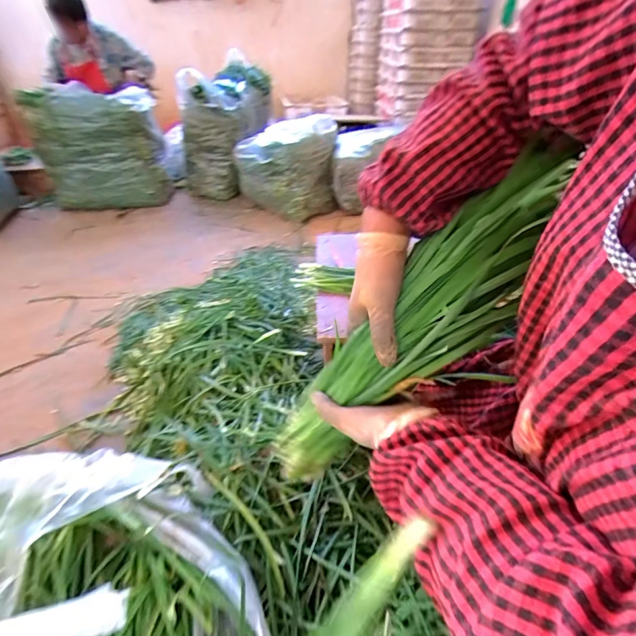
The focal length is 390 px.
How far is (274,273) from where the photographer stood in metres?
1.40

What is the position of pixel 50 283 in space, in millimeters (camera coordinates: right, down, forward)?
(-936, -121, 1381)

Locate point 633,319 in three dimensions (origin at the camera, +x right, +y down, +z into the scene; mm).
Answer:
(122, 1, 152)

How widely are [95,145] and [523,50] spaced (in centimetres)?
193.8

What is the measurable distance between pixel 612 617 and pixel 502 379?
0.24 m

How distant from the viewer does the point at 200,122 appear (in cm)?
184.7

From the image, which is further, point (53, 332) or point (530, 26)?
point (53, 332)

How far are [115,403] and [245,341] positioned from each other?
1.122 ft

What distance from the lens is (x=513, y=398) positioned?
1.331 ft

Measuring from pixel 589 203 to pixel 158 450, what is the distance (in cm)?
79.4

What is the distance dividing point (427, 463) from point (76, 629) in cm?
36.7

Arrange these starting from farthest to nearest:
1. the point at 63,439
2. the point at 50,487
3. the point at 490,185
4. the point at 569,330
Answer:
the point at 63,439 → the point at 50,487 → the point at 490,185 → the point at 569,330

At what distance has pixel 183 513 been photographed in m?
0.51

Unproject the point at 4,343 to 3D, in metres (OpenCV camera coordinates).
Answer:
(-0.896, 0.073, 1.130)

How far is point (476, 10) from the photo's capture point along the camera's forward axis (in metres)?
2.02

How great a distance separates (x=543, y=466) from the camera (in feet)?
0.86

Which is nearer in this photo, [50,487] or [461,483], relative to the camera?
[461,483]

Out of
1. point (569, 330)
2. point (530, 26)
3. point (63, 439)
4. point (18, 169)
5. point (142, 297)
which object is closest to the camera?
point (569, 330)

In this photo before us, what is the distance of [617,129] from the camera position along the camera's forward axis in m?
0.23

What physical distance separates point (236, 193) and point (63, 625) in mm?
1938

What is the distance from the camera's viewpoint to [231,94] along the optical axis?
1.82 metres

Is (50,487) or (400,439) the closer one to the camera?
(400,439)

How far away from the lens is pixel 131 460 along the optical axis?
51.3 centimetres
